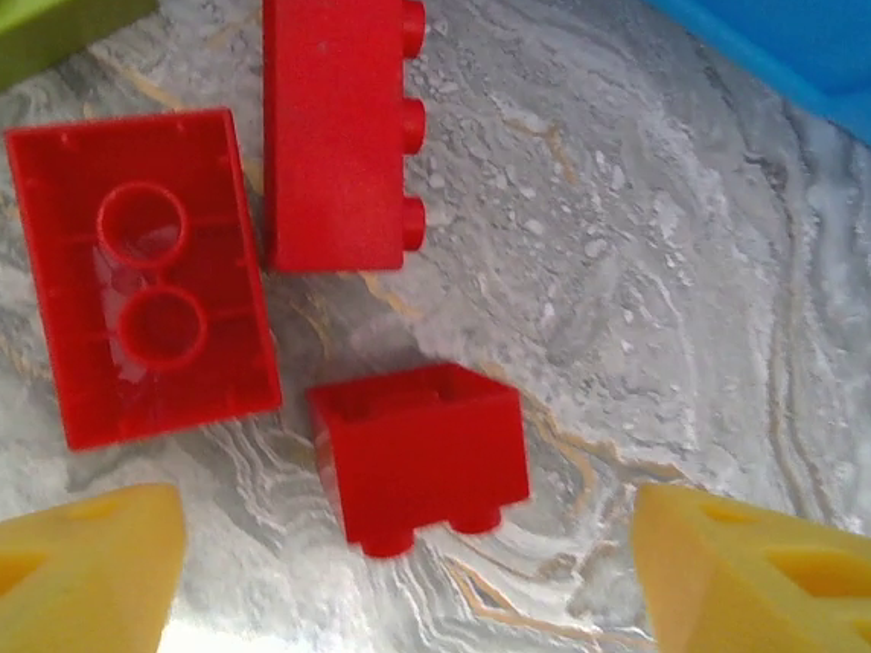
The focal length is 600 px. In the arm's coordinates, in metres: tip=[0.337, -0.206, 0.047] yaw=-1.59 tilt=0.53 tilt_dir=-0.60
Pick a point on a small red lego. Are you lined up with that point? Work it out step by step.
Small red lego: pixel (421, 457)
Going straight down, the gripper lands at: (405, 515)
Error right in the image ≈ 0.002 m
Error up in the image ≈ 0.009 m
Image right, in the arm's axes = (cos(yaw), sin(yaw)) = (cos(-1.59), sin(-1.59)) = (-0.019, -1.000)
Image up, in the arm's axes = (-sin(yaw), cos(yaw)) = (1.000, -0.019)
Move = error right × image right + error up × image up = 0.002 × (-0.019, -1.000) + 0.009 × (1.000, -0.019) = (0.009, -0.002) m
New position = tip + move = (0.337, -0.206) + (0.009, -0.002) = (0.346, -0.208) m
Distance to move = √(0.009² + (-0.002)²) = 0.009 m
Lined up (within 0.02 m)? 0.009 < 0.02, so yes
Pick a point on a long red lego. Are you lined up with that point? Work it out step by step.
Long red lego: pixel (337, 93)
Going straight down, the gripper lands at: (405, 515)
Error right in the image ≈ -0.011 m
Error up in the image ≈ 0.065 m
Image right, in the arm's axes = (cos(yaw), sin(yaw)) = (cos(-1.59), sin(-1.59)) = (-0.019, -1.000)
Image up, in the arm's axes = (-sin(yaw), cos(yaw)) = (1.000, -0.019)
Move = error right × image right + error up × image up = -0.011 × (-0.019, -1.000) + 0.065 × (1.000, -0.019) = (0.065, 0.010) m
New position = tip + move = (0.337, -0.206) + (0.065, 0.010) = (0.402, -0.196) m
Distance to move = √(0.065² + 0.010²) = 0.066 m
Lined up (within 0.02 m)? 0.066 ≥ 0.02, so no
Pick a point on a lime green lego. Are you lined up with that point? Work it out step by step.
Lime green lego: pixel (9, 2)
Going straight down, the gripper lands at: (405, 515)
Error right in the image ≈ -0.058 m
Error up in the image ≈ 0.078 m
Image right, in the arm's axes = (cos(yaw), sin(yaw)) = (cos(-1.59), sin(-1.59)) = (-0.019, -1.000)
Image up, in the arm's axes = (-sin(yaw), cos(yaw)) = (1.000, -0.019)
Move = error right × image right + error up × image up = -0.058 × (-0.019, -1.000) + 0.078 × (1.000, -0.019) = (0.079, 0.057) m
New position = tip + move = (0.337, -0.206) + (0.079, 0.057) = (0.416, -0.149) m
Distance to move = √(0.079² + 0.057²) = 0.097 m
Lined up (within 0.02 m)? 0.097 ≥ 0.02, so no
